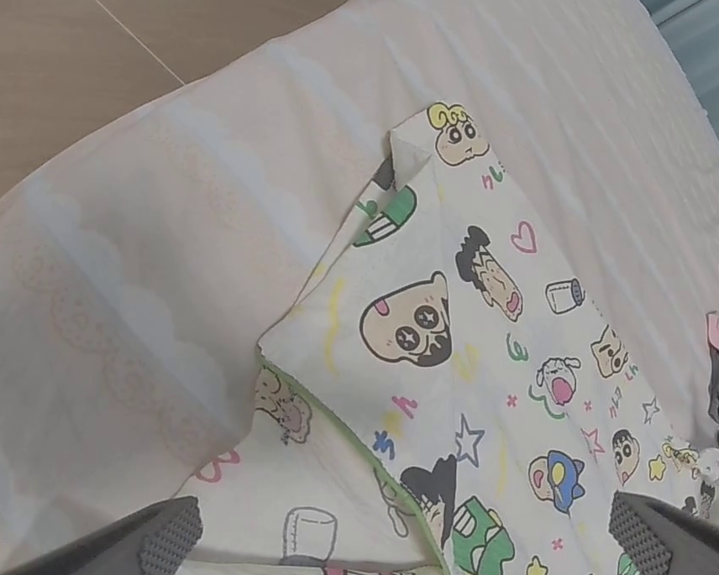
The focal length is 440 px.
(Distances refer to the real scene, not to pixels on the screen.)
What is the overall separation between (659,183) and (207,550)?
0.610 m

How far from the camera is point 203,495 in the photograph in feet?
0.476

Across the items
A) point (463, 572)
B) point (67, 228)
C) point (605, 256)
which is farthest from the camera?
point (605, 256)

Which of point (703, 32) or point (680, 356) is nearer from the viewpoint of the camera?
point (680, 356)

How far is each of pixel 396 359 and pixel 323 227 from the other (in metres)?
0.071

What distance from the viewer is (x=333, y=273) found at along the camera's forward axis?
19.4 centimetres

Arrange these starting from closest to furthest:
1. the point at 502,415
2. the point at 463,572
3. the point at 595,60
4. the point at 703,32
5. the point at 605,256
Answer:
the point at 463,572 → the point at 502,415 → the point at 605,256 → the point at 595,60 → the point at 703,32

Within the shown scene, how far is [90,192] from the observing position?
16.4cm

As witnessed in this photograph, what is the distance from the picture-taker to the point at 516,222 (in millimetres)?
290

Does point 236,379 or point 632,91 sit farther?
point 632,91

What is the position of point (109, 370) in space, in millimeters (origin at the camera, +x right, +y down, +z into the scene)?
(-91, 30, 147)

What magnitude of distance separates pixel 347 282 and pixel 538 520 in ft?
0.591

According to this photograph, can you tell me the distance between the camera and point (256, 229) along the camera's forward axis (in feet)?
0.628

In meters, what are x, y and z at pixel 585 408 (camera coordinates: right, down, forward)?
(0.159, 0.086, 0.279)

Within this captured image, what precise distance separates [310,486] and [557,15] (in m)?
0.574

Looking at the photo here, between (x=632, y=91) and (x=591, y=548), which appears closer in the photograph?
(x=591, y=548)

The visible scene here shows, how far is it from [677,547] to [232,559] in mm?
142

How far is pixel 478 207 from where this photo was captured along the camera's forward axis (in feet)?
0.896

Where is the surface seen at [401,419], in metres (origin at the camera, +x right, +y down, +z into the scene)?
(0.016, 0.054, 0.173)

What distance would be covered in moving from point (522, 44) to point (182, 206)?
1.206 feet

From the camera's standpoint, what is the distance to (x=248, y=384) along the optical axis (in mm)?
169

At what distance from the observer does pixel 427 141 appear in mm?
260

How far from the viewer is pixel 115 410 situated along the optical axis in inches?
5.66
